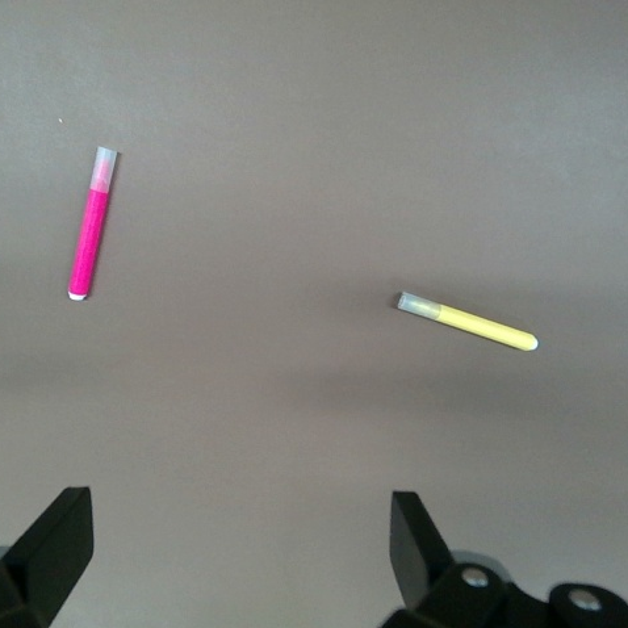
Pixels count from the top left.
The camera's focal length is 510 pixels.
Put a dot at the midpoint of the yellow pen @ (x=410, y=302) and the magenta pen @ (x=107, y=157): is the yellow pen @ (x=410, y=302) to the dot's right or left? right
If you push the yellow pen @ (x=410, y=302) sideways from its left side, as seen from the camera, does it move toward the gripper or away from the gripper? away from the gripper
